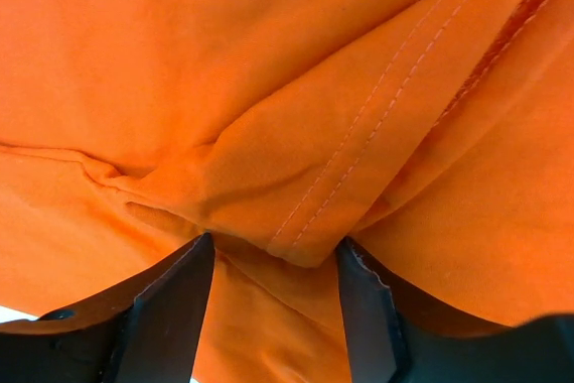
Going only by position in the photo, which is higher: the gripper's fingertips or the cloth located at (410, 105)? The cloth located at (410, 105).
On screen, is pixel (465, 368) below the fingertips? Yes.
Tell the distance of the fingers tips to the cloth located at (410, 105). 7.1 cm.
